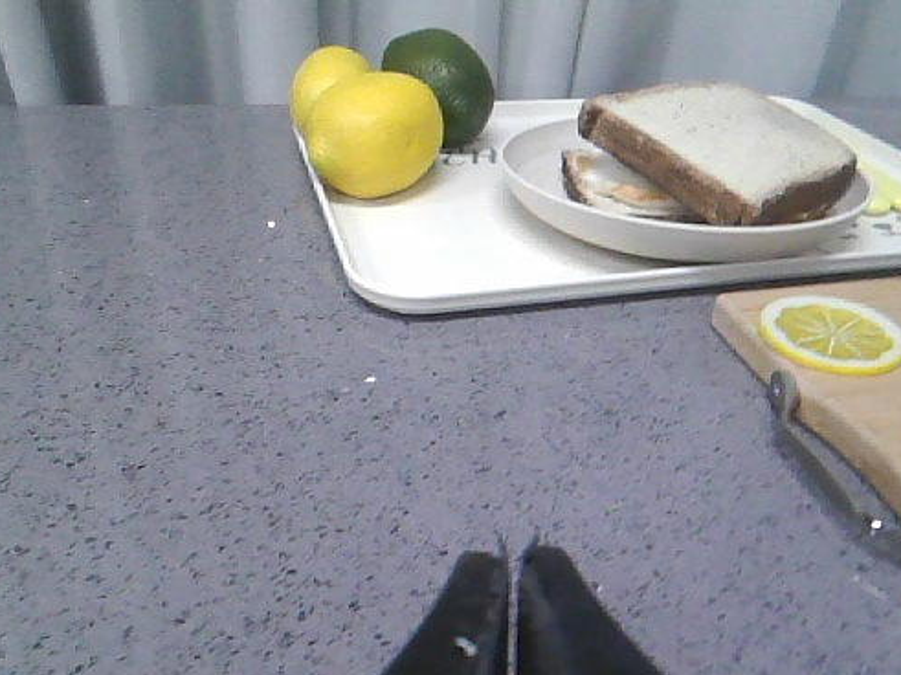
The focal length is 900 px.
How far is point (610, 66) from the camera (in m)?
0.702
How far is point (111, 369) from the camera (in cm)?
35.0
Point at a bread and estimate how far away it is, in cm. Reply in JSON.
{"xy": [722, 147], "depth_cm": 44.8}
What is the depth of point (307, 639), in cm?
24.7
